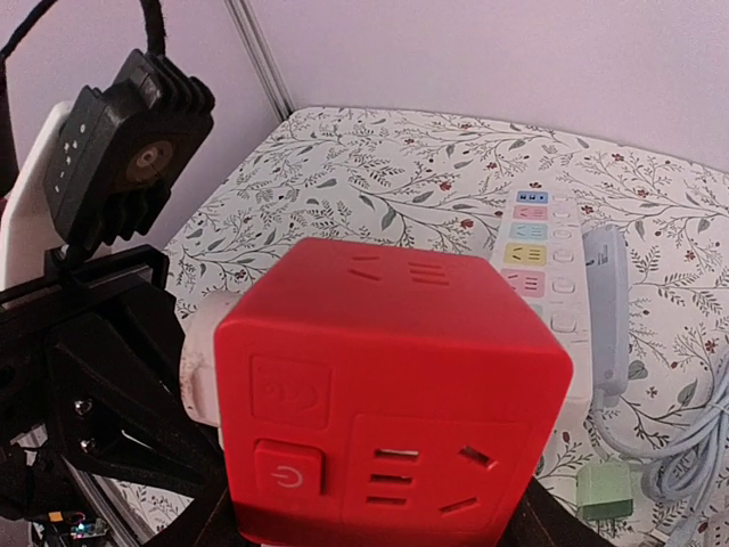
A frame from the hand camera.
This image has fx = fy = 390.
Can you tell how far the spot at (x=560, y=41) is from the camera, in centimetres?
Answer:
40.8 cm
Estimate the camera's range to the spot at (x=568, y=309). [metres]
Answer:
0.215 m
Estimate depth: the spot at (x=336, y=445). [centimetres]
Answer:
5.9 cm
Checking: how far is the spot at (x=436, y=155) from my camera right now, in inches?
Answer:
21.2 in
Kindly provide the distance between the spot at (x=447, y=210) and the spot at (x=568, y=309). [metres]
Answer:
0.269 m
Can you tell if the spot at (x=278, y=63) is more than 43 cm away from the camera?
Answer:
yep
